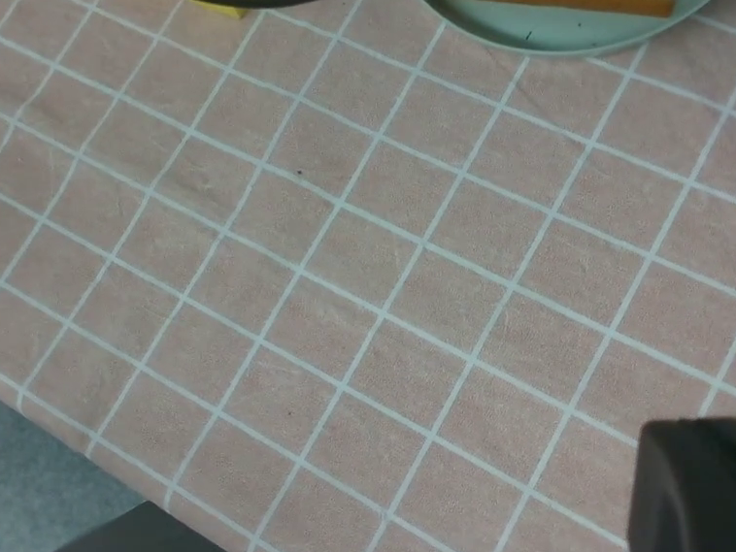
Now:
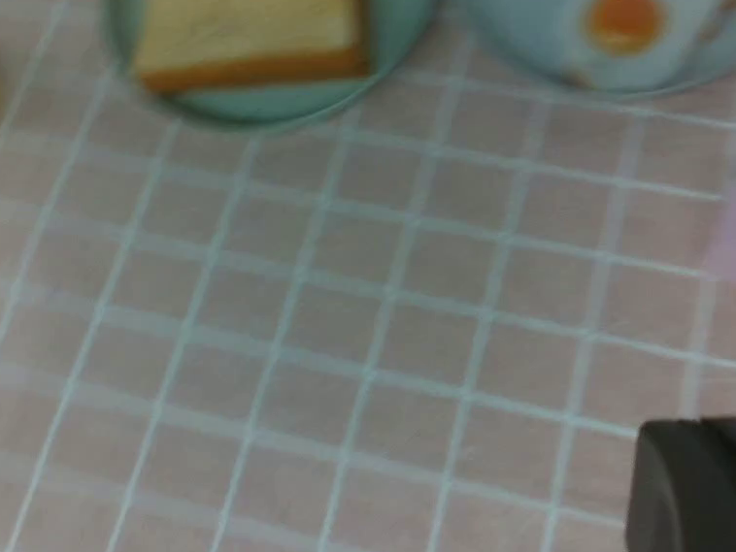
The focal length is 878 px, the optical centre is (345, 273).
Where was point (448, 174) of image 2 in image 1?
[735, 140]
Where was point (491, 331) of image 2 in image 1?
out of view
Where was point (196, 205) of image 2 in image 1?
[454, 118]
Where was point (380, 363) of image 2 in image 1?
[622, 326]
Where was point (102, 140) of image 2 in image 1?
[369, 31]
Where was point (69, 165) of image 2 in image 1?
[331, 51]
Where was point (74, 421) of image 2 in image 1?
[296, 308]
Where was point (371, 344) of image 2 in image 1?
[614, 302]
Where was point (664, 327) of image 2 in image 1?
out of view
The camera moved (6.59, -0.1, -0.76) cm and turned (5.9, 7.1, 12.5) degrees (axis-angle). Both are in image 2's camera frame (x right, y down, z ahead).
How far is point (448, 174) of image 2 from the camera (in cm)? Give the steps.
In image 1: (735, 140)
Lens distortion: small
Without the rotation = (735, 140) rotated by (-5.9, -7.1, -12.5) degrees = (581, 170)
Shift in x = 581 - 448 = 133 px
Pixels from centre = 581 - 345 = 236 px
Depth = (focal length * move right - pixels from centre * move ahead) / shift = (878 * 6.59 - 236 * (-0.76)) / 133 = (5786.02 - (-179.36)) / 133 = 5965.38 / 133 = 44.9 cm
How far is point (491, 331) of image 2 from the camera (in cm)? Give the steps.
In image 1: out of view, so can't triangulate
Estimated depth ~ 42.0 cm
